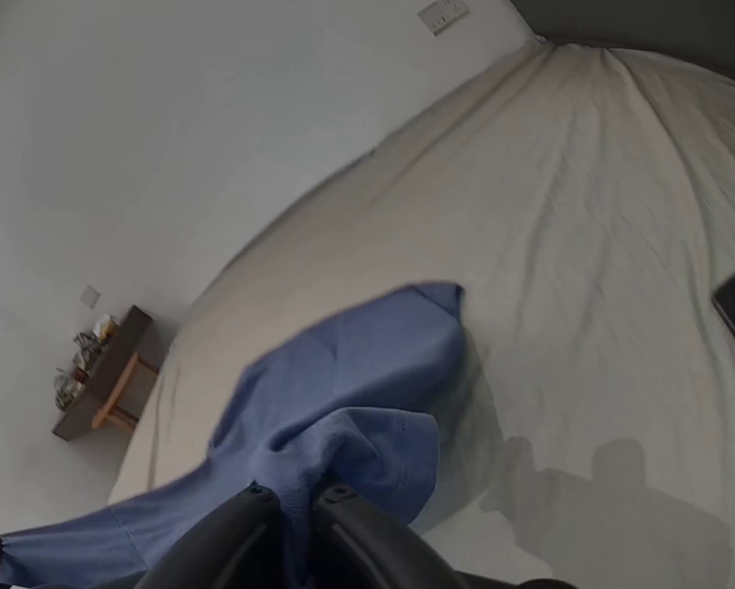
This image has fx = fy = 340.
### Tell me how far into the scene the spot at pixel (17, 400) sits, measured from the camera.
132.7 cm

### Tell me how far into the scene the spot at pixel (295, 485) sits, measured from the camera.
8.9 cm

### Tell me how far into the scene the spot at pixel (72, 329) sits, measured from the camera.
167.5 cm

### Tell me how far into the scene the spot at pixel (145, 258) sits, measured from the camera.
144.2 cm

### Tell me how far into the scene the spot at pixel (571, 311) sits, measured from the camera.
35.5 cm

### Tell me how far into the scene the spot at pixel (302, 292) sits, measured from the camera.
82.7 cm

